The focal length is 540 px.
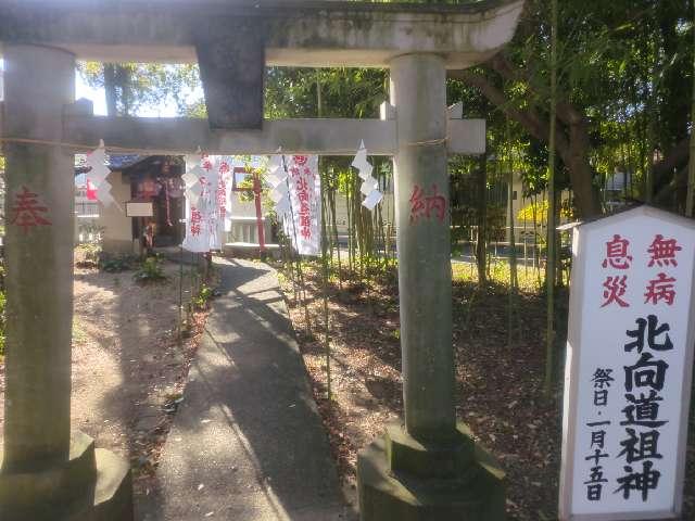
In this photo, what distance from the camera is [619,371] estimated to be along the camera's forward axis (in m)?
3.04

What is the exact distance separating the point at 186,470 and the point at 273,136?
2.55 metres

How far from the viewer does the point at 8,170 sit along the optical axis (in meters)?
2.89

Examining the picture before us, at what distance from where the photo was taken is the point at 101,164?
310cm

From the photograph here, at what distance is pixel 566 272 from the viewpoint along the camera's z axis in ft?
27.8

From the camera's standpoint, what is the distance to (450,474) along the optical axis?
10.6 ft

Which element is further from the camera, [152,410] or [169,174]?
[169,174]

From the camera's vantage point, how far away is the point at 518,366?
6086 millimetres

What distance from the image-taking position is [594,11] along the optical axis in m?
4.87

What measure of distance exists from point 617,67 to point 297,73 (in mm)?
4983

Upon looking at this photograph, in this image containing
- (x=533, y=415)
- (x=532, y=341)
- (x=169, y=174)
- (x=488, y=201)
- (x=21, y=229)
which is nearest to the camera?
(x=21, y=229)

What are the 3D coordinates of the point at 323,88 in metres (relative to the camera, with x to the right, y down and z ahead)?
(-0.35, -2.49, 7.89)

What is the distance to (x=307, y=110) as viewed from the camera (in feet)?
27.6

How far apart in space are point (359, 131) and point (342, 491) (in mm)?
2455

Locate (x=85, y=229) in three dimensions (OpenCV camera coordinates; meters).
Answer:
(-7.14, -0.84, 14.82)

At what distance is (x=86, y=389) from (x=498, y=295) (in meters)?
6.34

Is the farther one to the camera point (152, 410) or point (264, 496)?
point (152, 410)

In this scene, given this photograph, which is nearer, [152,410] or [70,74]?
[70,74]

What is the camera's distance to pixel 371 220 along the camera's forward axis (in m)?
10.8

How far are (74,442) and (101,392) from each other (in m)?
2.92

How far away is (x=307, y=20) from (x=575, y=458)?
9.60 ft

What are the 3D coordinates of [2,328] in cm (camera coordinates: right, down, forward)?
(-434, 85, 685)

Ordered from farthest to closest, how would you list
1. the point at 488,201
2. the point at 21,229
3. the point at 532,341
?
1. the point at 488,201
2. the point at 532,341
3. the point at 21,229
